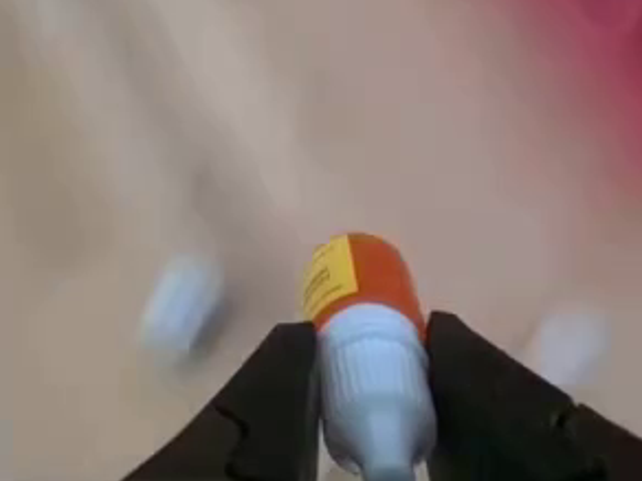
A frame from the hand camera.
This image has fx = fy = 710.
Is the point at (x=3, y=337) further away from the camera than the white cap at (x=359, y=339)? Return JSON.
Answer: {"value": true}
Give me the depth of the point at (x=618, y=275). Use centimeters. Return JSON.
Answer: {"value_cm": 26}
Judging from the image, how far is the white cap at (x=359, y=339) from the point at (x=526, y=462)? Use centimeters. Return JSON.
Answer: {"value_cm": 3}
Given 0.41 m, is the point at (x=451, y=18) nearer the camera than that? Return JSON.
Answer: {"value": true}
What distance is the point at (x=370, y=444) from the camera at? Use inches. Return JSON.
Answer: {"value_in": 3}
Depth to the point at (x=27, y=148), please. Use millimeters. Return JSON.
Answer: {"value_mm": 295}
